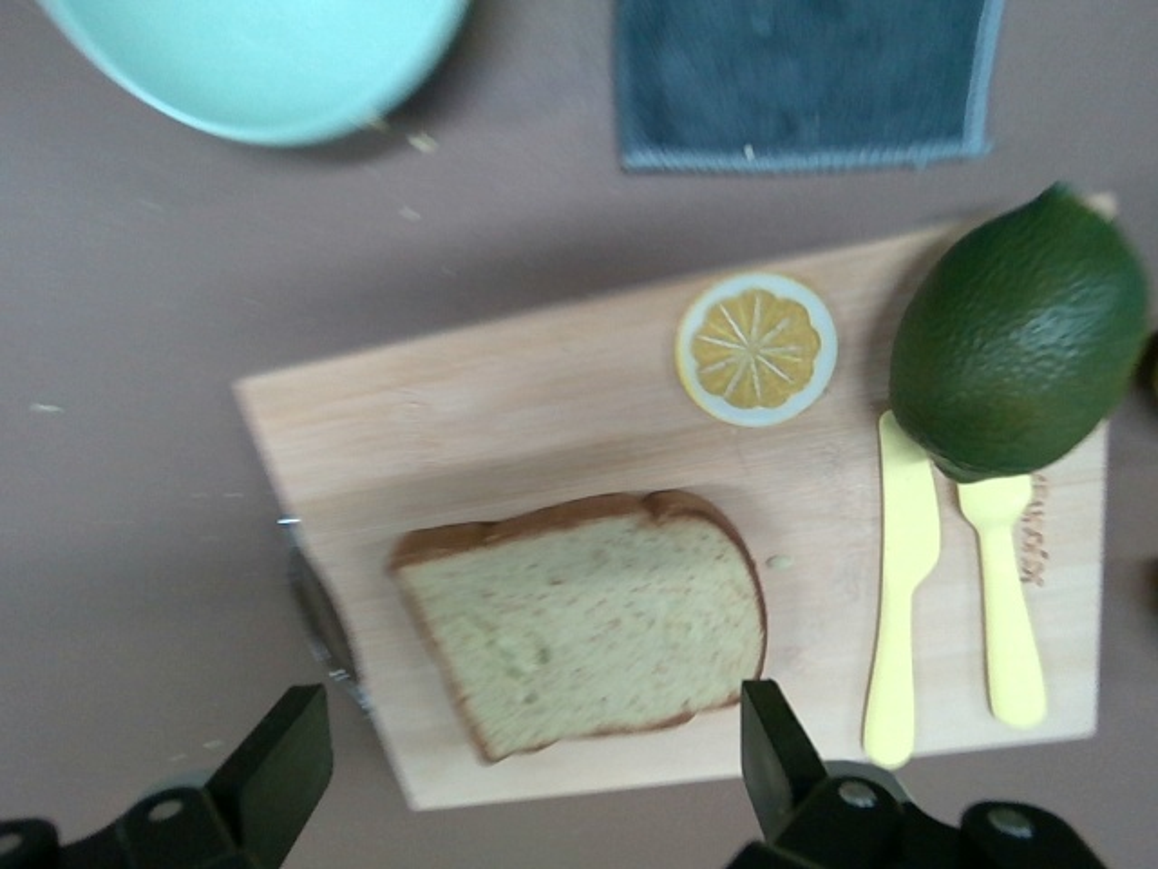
<question>distance from the slice at pixel [592, 616] to the cutting board at pixel [509, 417]? Use cm.</question>
<answer>8.9</answer>
<question>check: width of the slice at pixel [592, 616] < 6.8 cm?</question>
<answer>No.</answer>
